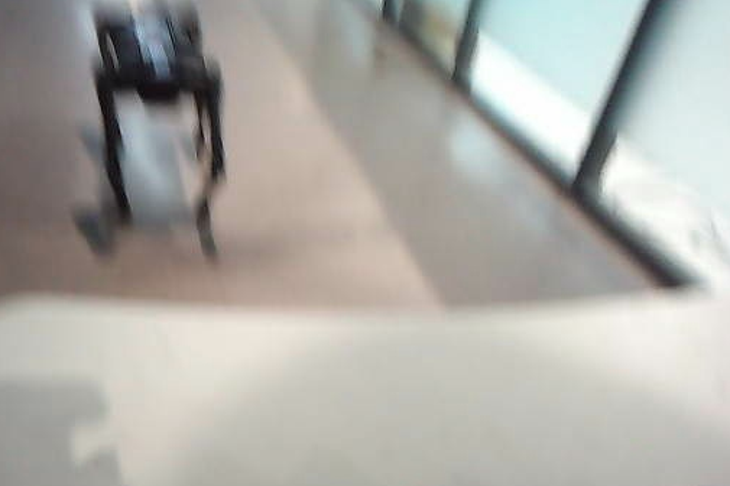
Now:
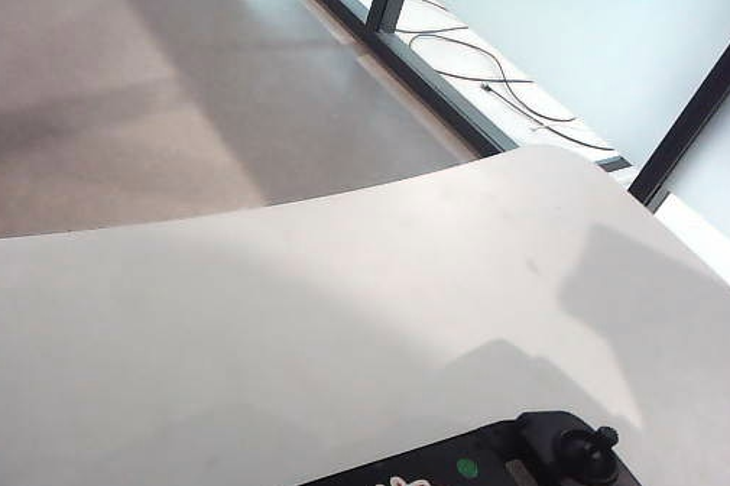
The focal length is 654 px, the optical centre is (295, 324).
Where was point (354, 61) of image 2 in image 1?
[553, 207]
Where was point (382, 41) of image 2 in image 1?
[587, 192]
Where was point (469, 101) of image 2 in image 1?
[673, 248]
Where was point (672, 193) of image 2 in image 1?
out of view
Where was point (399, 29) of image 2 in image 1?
[606, 182]
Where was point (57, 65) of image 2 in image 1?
[285, 202]
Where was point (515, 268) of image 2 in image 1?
[703, 388]
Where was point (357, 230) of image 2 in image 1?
[554, 341]
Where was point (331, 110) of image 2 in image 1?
[528, 250]
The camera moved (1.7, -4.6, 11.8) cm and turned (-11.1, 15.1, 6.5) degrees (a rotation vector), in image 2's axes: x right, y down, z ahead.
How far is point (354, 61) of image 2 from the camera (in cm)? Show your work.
Same point in image 1: (553, 207)
Lens distortion: small
With the camera's turn undone = (553, 207) rotated by (11.1, -15.1, -6.5) degrees = (356, 62)
Shift in x = 356 - 354 = 2 px, too small to triangulate
Depth ≈ 220.1 cm
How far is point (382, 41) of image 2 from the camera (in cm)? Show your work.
Same point in image 1: (587, 192)
Lens distortion: small
With the camera's turn undone = (587, 192) rotated by (11.1, -15.1, -6.5) degrees = (386, 45)
Shift in x = 386 - 382 = 4 px, too small to triangulate
Depth ≈ 221.2 cm
